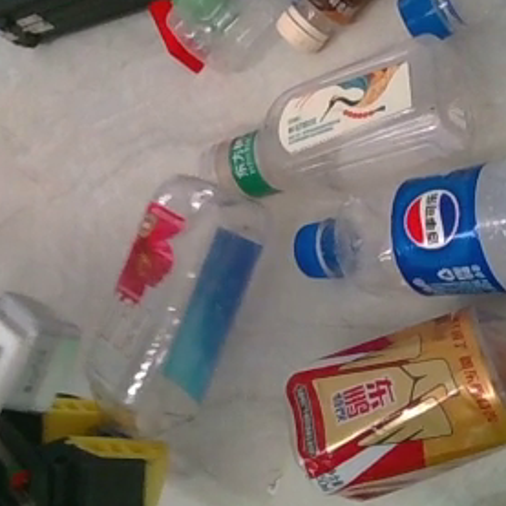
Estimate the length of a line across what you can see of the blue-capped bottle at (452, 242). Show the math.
Actual size ~ 5.3 cm
Endpoints: (452, 293), (453, 173)
Size in pixels = sqrt((453 - 452)**2 + (293 - 173)**2) = 120 px
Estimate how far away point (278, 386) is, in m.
0.39
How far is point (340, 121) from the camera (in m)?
0.36
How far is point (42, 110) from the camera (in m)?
0.66
